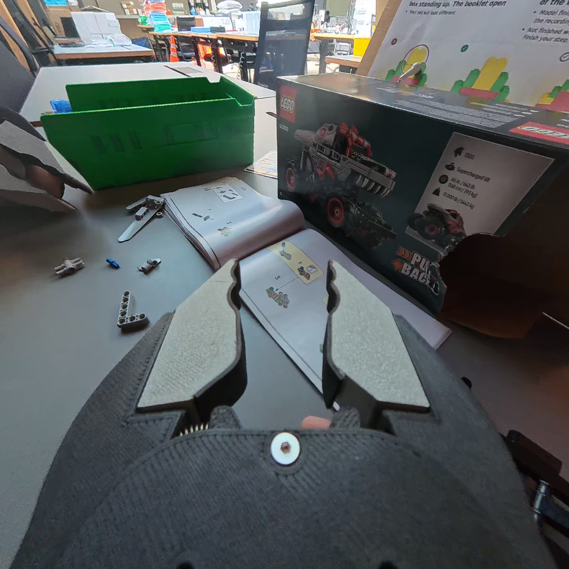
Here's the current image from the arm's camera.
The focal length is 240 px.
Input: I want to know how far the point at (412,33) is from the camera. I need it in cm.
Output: Roughly 28.1 cm
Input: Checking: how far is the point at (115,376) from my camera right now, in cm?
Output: Roughly 6.8 cm
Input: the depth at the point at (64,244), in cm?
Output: Roughly 28.6 cm
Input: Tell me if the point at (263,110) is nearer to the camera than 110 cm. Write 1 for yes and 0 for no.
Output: 1
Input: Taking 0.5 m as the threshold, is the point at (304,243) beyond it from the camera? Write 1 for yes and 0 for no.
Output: 0
